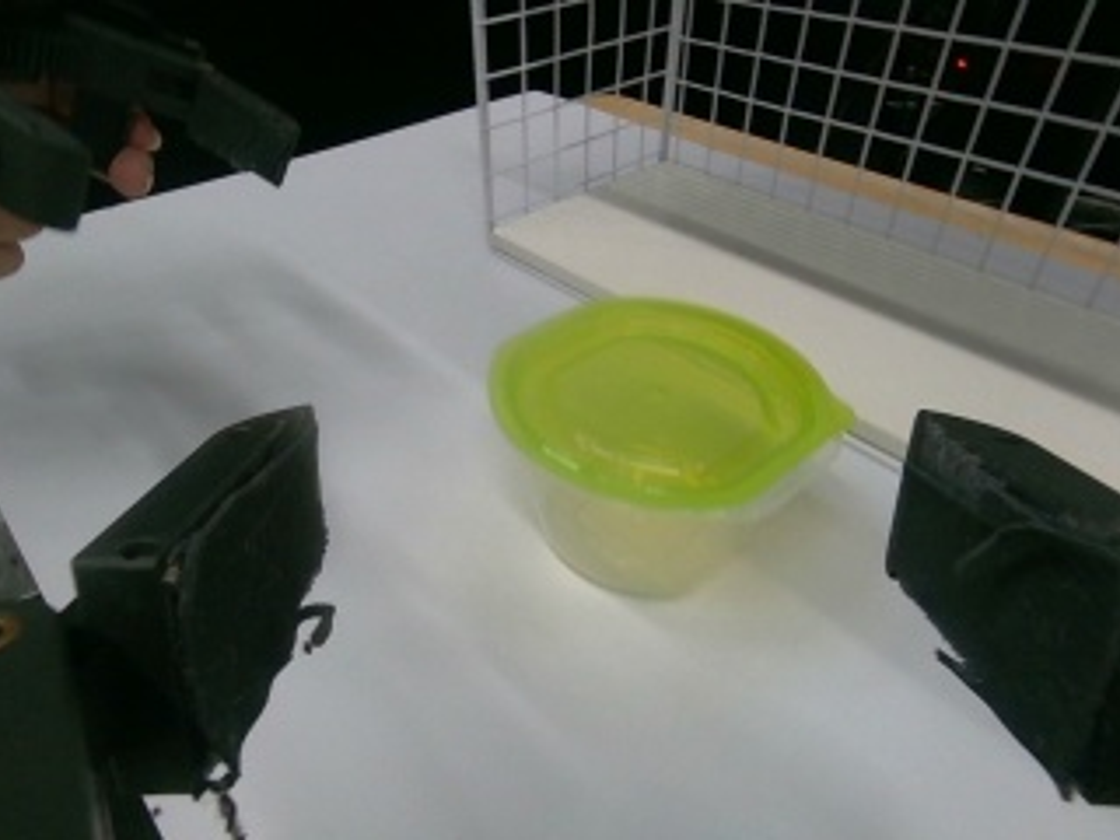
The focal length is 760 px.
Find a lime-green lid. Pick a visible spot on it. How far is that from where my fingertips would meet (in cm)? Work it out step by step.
Where the fingertips would meet: at (590, 477), depth ≈ 11.2 cm
Lime-green lid: at (659, 400), depth ≈ 24.9 cm
Ahead = object depth - fingertip depth = 24.9 - 11.2 = 13.7 cm
Right of the fingertips ≈ 3.4 cm
Down from the fingertips ≈ -1.5 cm
Distance = sqrt(ahead^2 + right^2 + down^2) = sqrt(13.7^2 + 3.4^2 + (-1.5)^2) = 14.2 cm
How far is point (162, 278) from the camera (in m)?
0.43
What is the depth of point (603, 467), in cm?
22.1
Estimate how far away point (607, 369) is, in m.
0.26
